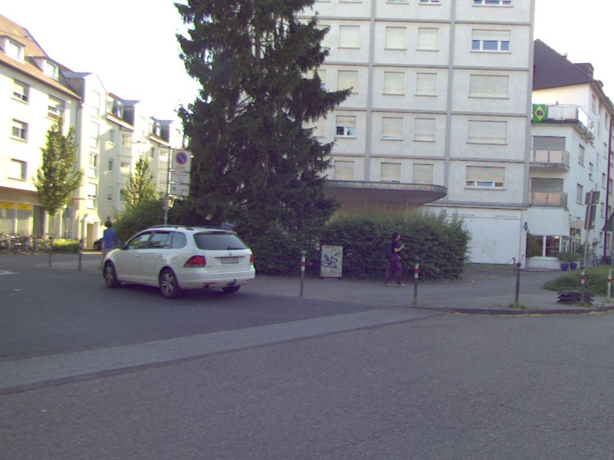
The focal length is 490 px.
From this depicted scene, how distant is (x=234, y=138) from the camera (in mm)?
16931

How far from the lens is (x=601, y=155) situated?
4490 cm

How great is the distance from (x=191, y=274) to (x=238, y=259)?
1098 millimetres

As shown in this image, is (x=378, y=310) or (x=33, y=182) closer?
(x=378, y=310)

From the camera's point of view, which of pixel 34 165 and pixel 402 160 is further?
pixel 34 165

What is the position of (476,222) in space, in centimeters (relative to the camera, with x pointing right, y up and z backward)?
(1122, 50, -3140)

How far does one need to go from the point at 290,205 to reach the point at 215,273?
686 cm

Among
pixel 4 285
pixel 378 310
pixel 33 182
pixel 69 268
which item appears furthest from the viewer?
pixel 33 182

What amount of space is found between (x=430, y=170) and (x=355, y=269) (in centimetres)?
1675

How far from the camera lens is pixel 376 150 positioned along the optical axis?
3231cm

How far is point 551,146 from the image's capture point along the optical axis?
34488 mm

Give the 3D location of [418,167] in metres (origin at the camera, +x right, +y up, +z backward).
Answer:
(7.43, 4.02, -32.11)

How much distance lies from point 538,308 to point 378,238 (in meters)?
6.93

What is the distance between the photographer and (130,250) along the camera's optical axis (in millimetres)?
11580

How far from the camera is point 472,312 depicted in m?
9.80

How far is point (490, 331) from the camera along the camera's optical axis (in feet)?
25.6

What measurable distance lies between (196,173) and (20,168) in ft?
86.4

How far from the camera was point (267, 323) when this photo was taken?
8.01 m

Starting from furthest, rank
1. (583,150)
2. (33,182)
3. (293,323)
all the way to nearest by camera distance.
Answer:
(583,150)
(33,182)
(293,323)

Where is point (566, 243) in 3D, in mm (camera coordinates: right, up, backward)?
(19768, -972, -35466)

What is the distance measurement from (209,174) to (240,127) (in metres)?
2.68

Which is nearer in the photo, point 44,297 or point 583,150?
point 44,297

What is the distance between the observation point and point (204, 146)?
17077mm
